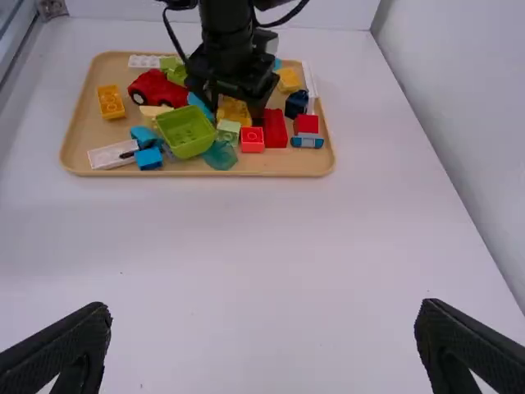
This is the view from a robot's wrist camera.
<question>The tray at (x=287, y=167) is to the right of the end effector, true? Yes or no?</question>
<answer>yes</answer>
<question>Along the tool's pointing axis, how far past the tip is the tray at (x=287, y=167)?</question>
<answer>37.2 cm</answer>
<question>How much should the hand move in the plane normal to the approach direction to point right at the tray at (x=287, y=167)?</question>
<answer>right by 3.2 cm, then down by 8.7 cm</answer>
